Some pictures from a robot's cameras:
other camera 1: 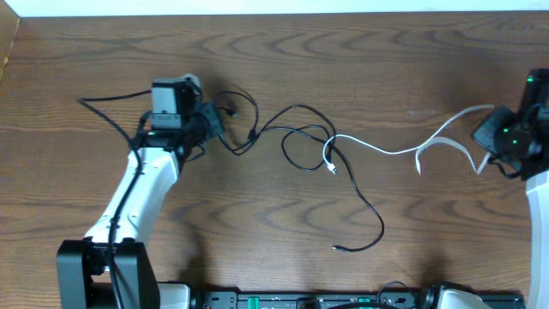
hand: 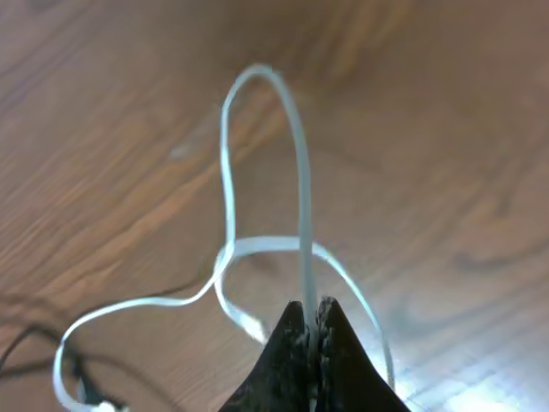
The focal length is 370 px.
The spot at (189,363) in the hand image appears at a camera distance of 0.347 m.
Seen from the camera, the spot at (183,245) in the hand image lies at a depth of 0.350 m.
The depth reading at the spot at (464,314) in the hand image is 0.294 m.
